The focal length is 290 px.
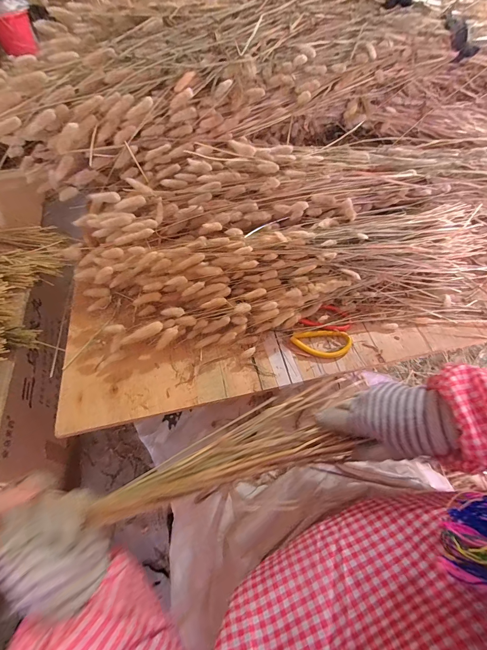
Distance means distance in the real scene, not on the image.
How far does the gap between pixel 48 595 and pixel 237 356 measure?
1.079ft

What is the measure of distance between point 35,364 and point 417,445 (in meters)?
0.945

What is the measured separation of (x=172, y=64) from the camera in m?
0.535

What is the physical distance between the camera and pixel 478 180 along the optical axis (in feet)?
1.731

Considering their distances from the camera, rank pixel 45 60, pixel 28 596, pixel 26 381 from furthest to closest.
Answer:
pixel 26 381, pixel 45 60, pixel 28 596

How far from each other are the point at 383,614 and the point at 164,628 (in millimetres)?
204

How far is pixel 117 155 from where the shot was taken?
0.568 metres

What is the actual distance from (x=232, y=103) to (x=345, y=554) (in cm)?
70.0

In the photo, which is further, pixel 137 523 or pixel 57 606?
pixel 137 523

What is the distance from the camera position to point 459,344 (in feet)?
1.602

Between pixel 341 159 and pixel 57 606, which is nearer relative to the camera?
pixel 57 606

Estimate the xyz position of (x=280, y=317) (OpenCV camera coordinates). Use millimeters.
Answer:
(60, -13, 475)

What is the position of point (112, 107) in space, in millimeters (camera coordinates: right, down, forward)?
(-241, -400, 540)

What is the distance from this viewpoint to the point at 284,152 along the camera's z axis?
0.529 meters

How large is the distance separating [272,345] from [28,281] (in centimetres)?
48.2

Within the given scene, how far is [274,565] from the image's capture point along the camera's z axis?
274 mm

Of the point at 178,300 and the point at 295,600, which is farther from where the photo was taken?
the point at 178,300

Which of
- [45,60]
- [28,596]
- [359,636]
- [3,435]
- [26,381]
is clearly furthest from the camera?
[26,381]

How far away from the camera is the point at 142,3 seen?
22.61 inches

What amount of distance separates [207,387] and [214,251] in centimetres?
21.2

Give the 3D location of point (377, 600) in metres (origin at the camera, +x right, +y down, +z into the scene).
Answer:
(0.101, 0.206, 0.220)

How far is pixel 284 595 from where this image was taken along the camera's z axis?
0.816ft

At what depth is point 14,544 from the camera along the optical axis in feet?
0.819
